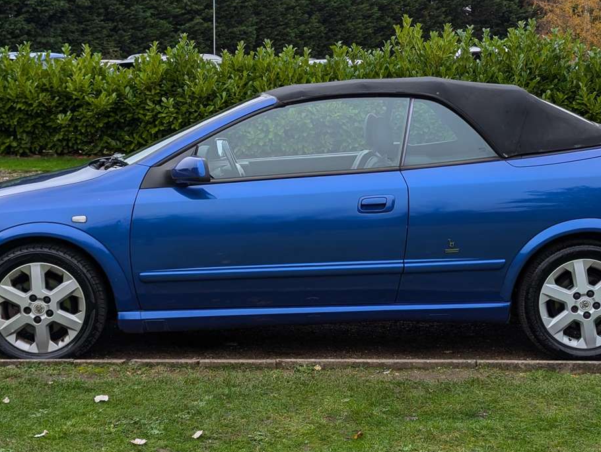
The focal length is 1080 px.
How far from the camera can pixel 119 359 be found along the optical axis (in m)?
6.03

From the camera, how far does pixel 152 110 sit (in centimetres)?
1737

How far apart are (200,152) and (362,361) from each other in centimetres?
147

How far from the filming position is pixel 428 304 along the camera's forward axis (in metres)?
5.91

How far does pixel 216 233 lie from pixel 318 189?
60 cm

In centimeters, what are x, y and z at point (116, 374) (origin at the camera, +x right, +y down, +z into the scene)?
(-94, 76, 557)

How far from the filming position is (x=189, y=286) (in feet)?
19.1

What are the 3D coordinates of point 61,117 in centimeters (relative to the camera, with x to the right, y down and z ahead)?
(-389, -177, 1763)

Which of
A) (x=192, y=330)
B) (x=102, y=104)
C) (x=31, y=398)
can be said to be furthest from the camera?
(x=102, y=104)

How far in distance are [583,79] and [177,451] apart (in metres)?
14.4

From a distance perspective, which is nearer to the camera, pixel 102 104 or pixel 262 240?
pixel 262 240

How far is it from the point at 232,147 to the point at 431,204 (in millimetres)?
1151

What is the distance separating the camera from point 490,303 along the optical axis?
5919 mm

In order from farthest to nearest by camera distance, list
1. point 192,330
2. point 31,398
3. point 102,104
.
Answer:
point 102,104, point 192,330, point 31,398

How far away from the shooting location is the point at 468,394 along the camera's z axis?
5124 millimetres

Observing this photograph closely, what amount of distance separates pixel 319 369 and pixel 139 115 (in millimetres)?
12422

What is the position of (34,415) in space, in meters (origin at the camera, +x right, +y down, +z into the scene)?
(-1.20, 0.85, 4.90)

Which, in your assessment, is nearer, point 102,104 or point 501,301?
point 501,301

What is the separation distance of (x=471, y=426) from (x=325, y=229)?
1508 millimetres

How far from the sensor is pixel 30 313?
593 cm

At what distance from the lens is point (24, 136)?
17.9 m

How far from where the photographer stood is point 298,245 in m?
5.77
